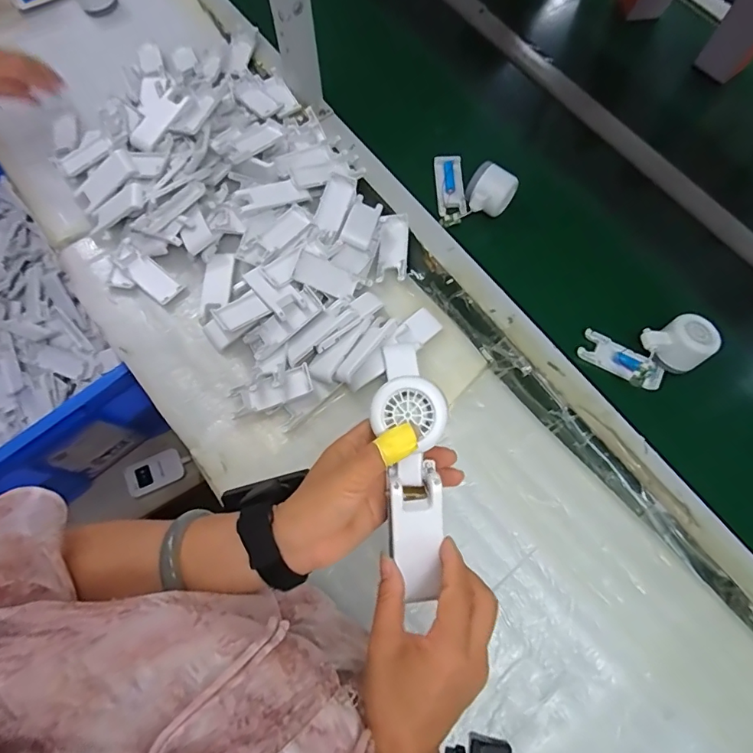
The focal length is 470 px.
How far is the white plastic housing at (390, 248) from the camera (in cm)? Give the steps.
Edges: (402, 214), (398, 280)
Real span ≈ 8.9 cm
Span in pixels = √((402 − 398)² + (280 − 214)²) = 66 px
Distance from the camera = focal length × real span ÷ span in pixels = 470 × 8.9 ÷ 66 = 63.4 cm
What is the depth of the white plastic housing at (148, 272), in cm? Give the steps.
Edges: (117, 249), (174, 298)
Real span ≈ 10.0 cm
Span in pixels = √((174 − 117)² + (298 − 249)²) = 75 px
Distance from the camera = focal length × real span ÷ span in pixels = 470 × 10.0 ÷ 75 = 62.7 cm
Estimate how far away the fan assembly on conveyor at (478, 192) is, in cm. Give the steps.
Edges: (435, 185), (518, 185)
Real span ≈ 11.9 cm
Span in pixels = 518 − 435 = 83 px
Distance from the camera = focal length × real span ÷ span in pixels = 470 × 11.9 ÷ 83 = 67.4 cm
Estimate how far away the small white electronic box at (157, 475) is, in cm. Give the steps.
Edges: (127, 485), (190, 457)
Real span ≈ 11.8 cm
Span in pixels = √((190 − 127)² + (485 − 457)²) = 69 px
Distance from the camera = focal length × real span ÷ span in pixels = 470 × 11.8 ÷ 69 = 80.4 cm
